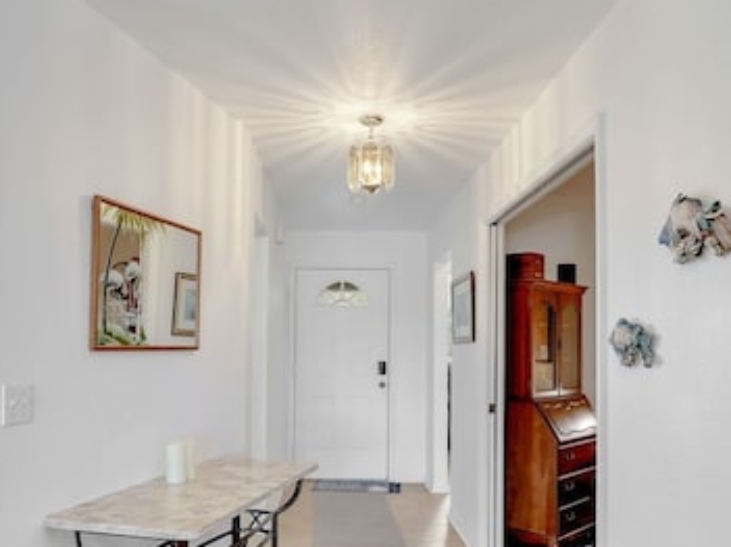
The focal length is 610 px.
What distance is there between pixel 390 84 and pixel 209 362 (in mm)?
1474

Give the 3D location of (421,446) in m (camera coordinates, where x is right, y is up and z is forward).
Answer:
(0.52, -1.65, 5.70)

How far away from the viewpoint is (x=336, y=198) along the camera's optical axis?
15.3ft

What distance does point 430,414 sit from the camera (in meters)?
5.57

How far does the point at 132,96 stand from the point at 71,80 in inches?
12.6

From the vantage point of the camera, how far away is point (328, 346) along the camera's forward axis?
576cm

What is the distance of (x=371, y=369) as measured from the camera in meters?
5.75

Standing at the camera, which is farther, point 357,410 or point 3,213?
point 357,410

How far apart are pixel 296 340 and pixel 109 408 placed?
3.71 meters

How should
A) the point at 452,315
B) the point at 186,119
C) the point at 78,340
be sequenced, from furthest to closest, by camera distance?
the point at 452,315 → the point at 186,119 → the point at 78,340

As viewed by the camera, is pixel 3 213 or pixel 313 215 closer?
pixel 3 213

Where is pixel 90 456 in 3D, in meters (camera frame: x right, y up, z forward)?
(-0.92, -0.62, 1.93)

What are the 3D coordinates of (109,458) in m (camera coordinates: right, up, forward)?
(-0.90, -0.65, 2.02)

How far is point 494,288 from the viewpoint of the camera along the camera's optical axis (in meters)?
3.79

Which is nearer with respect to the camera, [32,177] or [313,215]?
[32,177]

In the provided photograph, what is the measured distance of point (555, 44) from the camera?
2.36 metres

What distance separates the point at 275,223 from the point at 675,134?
3159mm

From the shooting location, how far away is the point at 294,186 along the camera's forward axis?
4305mm

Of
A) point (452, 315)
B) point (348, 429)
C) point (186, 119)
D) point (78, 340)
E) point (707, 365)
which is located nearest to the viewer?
point (707, 365)

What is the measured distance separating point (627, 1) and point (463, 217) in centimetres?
243

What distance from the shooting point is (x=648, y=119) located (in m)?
1.89

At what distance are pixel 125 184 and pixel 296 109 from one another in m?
1.04

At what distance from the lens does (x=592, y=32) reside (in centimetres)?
228
